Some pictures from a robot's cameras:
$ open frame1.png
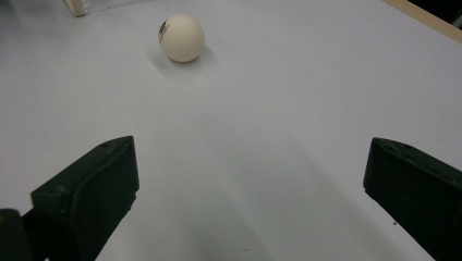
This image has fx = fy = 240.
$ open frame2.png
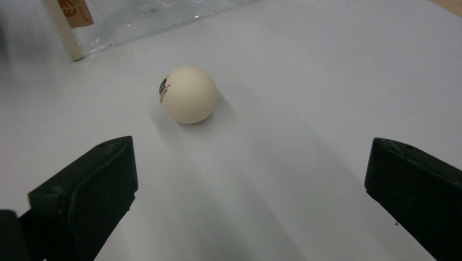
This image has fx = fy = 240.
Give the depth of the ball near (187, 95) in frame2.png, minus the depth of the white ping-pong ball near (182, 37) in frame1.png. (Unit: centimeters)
-4.6 centimetres
